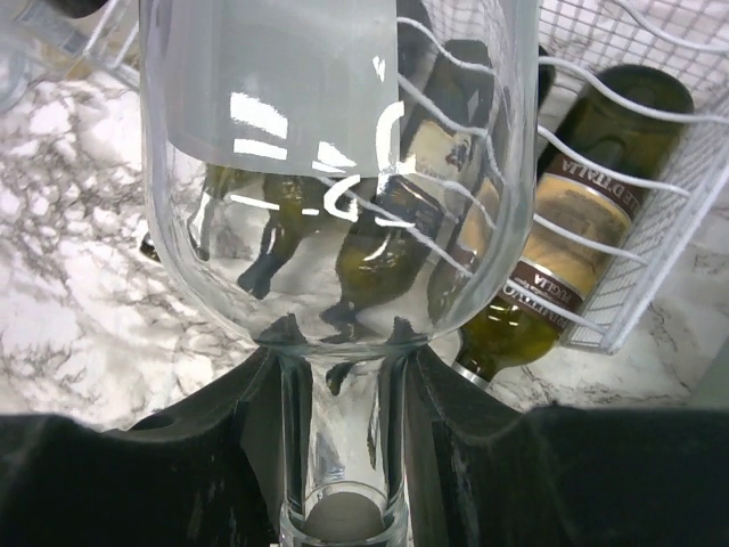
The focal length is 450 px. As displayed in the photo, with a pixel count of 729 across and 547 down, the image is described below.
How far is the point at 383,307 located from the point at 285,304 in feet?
0.07

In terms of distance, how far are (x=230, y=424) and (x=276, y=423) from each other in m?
0.03

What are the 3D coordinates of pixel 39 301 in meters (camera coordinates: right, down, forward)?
(-0.349, 0.026, 0.468)

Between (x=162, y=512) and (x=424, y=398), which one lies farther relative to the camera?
(x=424, y=398)

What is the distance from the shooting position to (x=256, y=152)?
9.3 cm

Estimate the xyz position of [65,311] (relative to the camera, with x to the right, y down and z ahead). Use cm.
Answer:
(-31.4, 3.6, 45.8)

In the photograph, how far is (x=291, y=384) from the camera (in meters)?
0.12

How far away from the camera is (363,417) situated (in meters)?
0.12

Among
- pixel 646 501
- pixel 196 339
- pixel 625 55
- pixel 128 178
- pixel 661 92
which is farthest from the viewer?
pixel 128 178

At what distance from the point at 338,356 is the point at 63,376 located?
0.46 meters

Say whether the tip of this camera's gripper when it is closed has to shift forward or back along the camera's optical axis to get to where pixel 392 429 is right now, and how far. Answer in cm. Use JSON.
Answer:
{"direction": "back", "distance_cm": 2.4}

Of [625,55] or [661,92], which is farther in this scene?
[625,55]

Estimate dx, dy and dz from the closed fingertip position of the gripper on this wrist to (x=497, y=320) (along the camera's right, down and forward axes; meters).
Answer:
(0.089, 0.009, 0.139)

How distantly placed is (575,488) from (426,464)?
4.5cm

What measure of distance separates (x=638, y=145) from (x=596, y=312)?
0.360 feet

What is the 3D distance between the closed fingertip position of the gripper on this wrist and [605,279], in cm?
19.4

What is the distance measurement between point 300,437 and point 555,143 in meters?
0.25

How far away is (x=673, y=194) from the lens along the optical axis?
23.3 cm

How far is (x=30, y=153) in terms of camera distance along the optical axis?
49.3 centimetres

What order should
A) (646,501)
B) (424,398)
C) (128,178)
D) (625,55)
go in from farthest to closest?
1. (128,178)
2. (625,55)
3. (424,398)
4. (646,501)

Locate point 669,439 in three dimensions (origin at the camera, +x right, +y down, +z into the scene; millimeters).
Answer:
(22, 12, 32)

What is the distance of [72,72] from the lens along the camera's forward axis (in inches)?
19.09

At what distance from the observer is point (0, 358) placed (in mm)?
472

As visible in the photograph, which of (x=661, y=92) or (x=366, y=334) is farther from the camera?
(x=661, y=92)

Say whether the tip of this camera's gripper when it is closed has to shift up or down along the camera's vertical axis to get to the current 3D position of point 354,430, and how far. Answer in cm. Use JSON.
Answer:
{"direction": "down", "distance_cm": 2.2}

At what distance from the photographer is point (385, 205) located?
9.4 cm

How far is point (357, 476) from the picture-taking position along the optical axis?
12.2 centimetres
